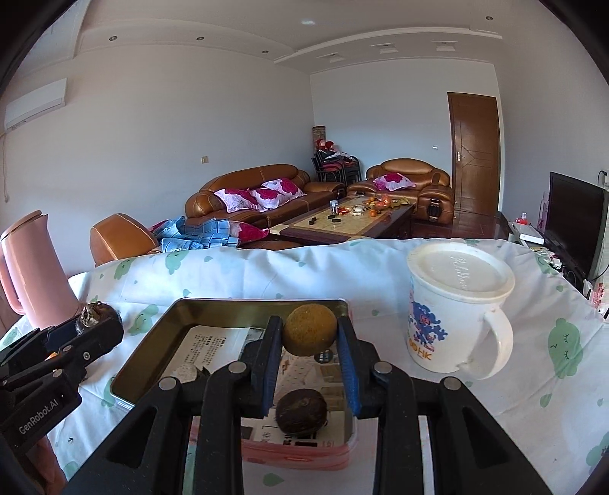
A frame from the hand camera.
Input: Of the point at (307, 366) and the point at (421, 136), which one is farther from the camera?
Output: the point at (421, 136)
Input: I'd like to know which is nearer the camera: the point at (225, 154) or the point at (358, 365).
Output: the point at (358, 365)
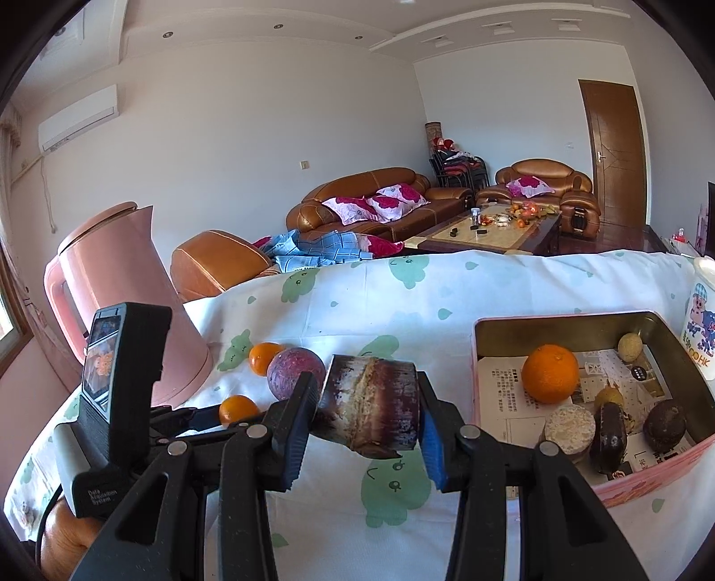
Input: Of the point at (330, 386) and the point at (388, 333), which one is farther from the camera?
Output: the point at (388, 333)
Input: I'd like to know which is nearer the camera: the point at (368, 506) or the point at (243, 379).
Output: the point at (368, 506)
